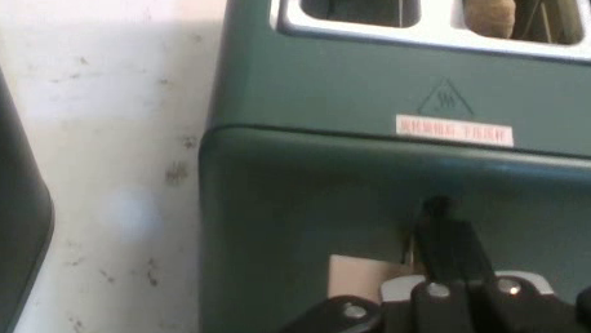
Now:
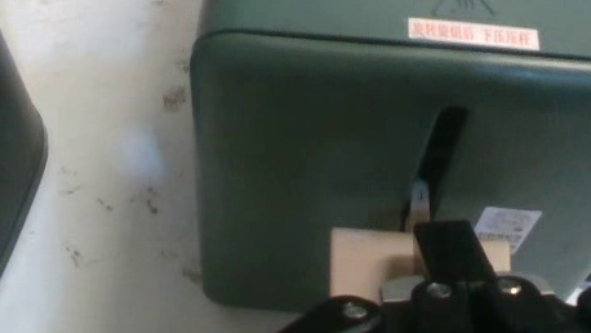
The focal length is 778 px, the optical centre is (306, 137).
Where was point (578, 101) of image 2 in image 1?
[550, 192]
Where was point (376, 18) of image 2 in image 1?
[367, 115]
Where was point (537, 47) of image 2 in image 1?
[511, 142]
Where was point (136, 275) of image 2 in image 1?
out of view
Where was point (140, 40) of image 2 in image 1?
[145, 117]
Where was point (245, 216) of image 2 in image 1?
[244, 291]
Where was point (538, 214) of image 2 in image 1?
hidden
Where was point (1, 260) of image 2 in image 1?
[7, 329]
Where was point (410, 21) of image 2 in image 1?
[398, 118]
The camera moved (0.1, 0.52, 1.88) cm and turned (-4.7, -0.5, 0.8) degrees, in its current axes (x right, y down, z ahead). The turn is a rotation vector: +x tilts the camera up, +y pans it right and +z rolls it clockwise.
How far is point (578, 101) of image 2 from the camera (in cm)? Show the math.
Match in image 1: (550, 192)
Lens distortion: small
Corrected for the turn = (550, 192) rotated by (4.7, 0.5, -0.8) degrees = (557, 125)
Disparity in y = 125 - 101 = 24 px
Pixels from centre = 125 - 137 = -12 px
Depth = (focal length × move down - pixels from centre × move ahead) / disparity = (778 × 0.52 - (-12) × 1.88) / 24 = (404.56 - (-22.56)) / 24 = 427.12 / 24 = 17.8 cm
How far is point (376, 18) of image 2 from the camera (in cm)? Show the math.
Match in image 1: (367, 115)
Lens distortion: small
Corrected for the turn = (367, 115) rotated by (4.7, 0.5, -0.8) degrees = (373, 50)
Disparity in y = 50 - 18 = 32 px
Pixels from centre = 50 - 137 = -87 px
Depth = (focal length × move down - pixels from centre × move ahead) / disparity = (778 × 0.52 - (-87) × 1.88) / 32 = (404.56 - (-163.56)) / 32 = 568.12 / 32 = 17.8 cm
